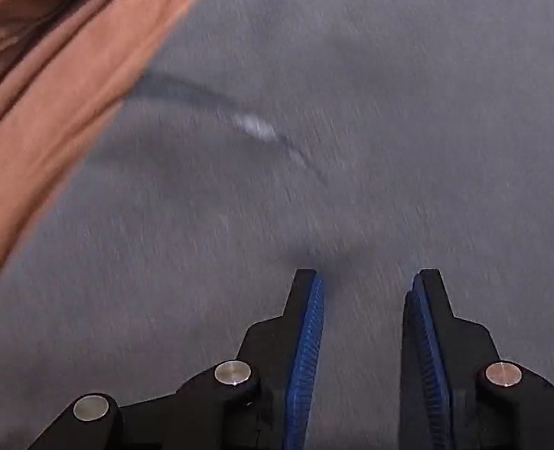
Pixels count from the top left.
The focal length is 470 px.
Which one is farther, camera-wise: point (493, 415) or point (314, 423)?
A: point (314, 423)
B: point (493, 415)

A

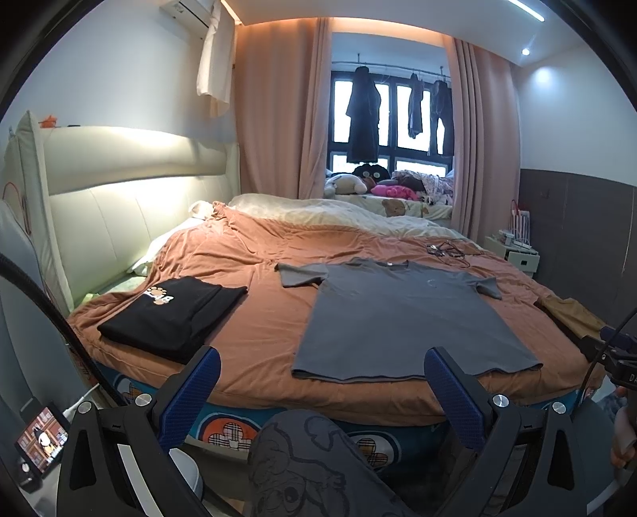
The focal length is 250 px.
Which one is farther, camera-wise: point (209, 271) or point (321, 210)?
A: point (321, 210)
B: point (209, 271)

A

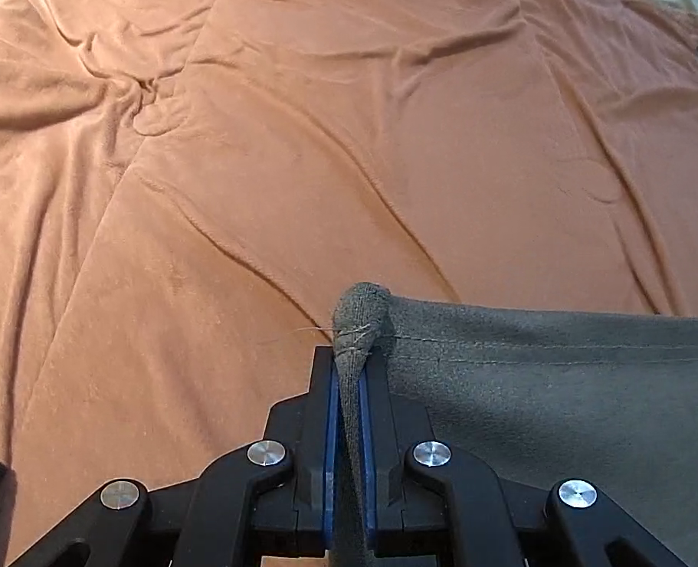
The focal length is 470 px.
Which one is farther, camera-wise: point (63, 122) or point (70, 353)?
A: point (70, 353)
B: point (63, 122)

B

